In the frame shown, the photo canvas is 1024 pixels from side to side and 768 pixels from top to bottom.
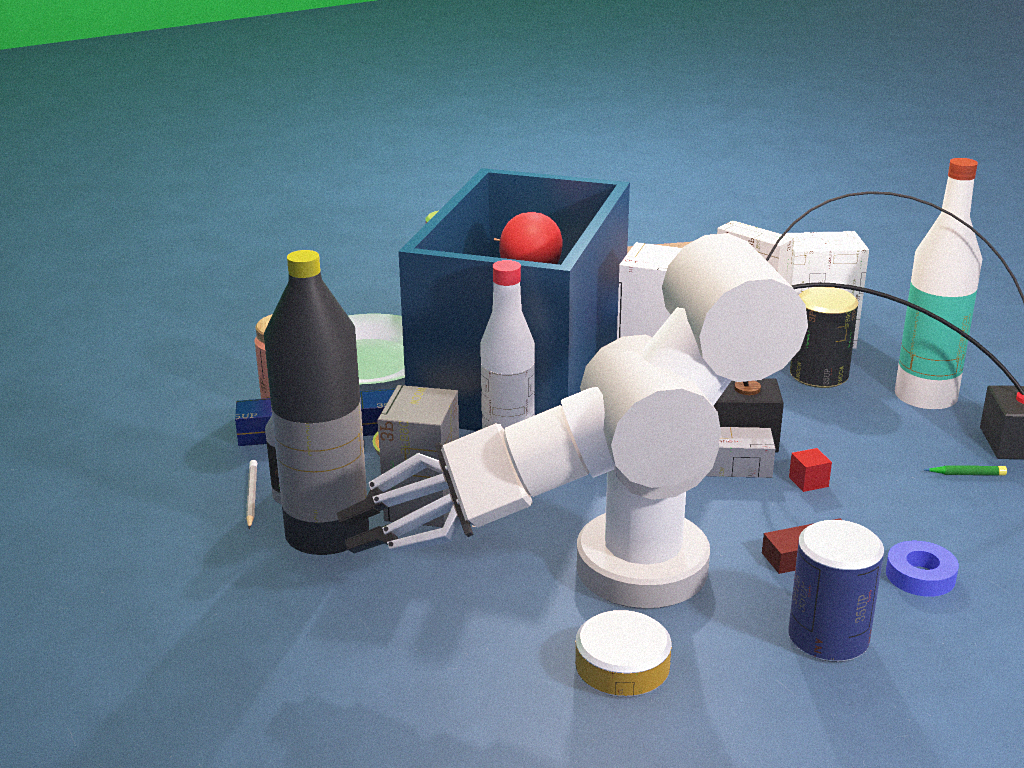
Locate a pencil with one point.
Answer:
(251, 492)

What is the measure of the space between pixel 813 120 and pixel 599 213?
1.232 meters

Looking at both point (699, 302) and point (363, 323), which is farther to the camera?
point (363, 323)

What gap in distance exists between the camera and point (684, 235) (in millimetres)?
2106

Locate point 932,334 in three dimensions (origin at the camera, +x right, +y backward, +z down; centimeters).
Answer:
(49.9, -155.4, -5.9)

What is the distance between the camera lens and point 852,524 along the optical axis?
3.894ft

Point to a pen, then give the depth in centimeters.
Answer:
(970,470), 145.8 centimeters

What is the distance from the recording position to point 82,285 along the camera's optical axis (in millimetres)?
1946

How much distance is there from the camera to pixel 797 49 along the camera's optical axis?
316.9cm

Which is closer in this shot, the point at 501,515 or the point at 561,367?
the point at 501,515

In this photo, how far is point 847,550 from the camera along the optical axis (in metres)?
1.151

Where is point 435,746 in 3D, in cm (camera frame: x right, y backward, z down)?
(-6.4, -109.6, 30.3)

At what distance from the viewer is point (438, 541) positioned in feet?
3.926

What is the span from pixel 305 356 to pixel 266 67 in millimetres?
1991

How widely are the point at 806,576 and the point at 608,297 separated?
0.576m

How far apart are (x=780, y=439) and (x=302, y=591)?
595mm

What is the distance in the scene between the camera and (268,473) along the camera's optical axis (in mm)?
1478

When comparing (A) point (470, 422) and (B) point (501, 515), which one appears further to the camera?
(A) point (470, 422)

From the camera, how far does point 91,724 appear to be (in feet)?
3.681
